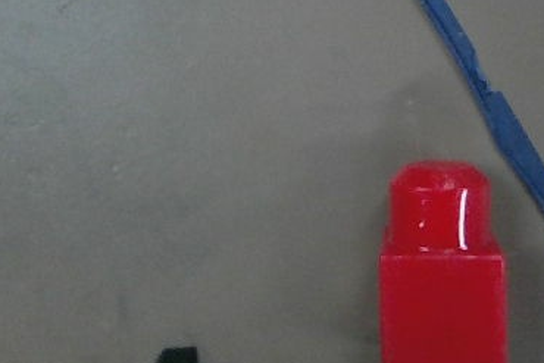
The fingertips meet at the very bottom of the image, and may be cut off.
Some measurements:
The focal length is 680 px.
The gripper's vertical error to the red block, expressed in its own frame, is 0.5 inches up.
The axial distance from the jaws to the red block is 0.4 inches.
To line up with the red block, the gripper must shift right.
